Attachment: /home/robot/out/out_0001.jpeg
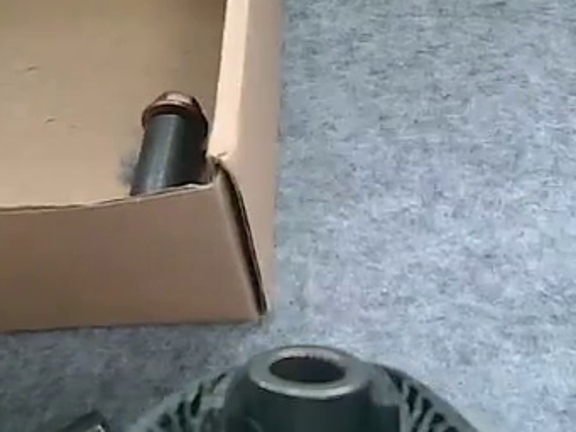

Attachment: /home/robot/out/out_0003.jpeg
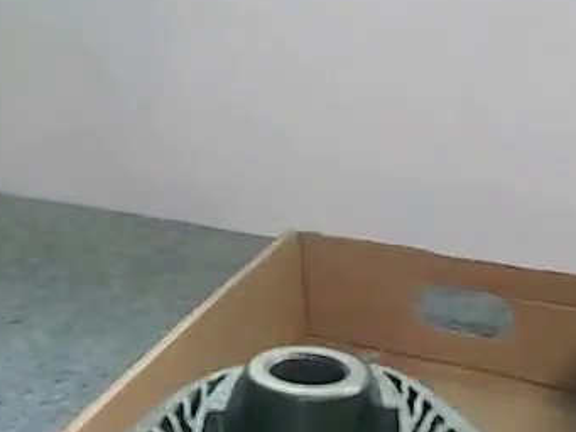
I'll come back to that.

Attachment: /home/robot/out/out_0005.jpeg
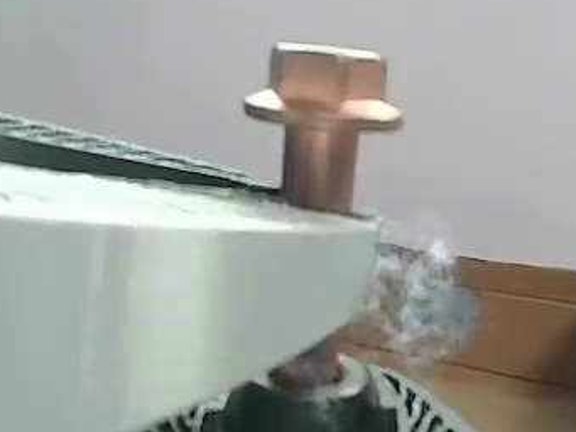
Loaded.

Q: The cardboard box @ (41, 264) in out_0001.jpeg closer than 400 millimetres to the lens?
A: Yes
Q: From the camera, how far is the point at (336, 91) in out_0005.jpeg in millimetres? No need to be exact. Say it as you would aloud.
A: Eighty-nine millimetres
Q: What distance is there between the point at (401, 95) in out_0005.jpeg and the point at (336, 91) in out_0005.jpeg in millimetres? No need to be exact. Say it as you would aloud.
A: Three hundred eighty-one millimetres
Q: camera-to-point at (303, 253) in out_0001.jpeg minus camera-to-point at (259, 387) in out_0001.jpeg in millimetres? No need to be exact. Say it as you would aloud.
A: One hundred sixteen millimetres
